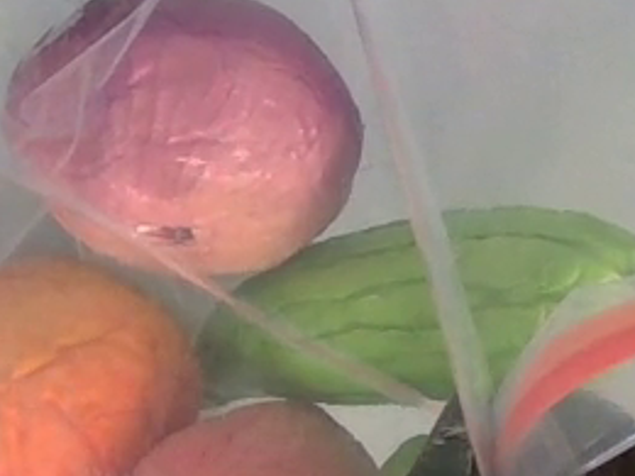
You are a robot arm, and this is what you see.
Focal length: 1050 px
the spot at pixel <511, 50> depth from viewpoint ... 13.1 in.
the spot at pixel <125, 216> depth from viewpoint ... 10.1 in.
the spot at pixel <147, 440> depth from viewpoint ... 9.6 in.
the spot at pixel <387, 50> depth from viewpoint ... 12.8 in.
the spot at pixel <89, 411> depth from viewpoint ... 9.4 in.
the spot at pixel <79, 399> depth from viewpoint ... 9.4 in.
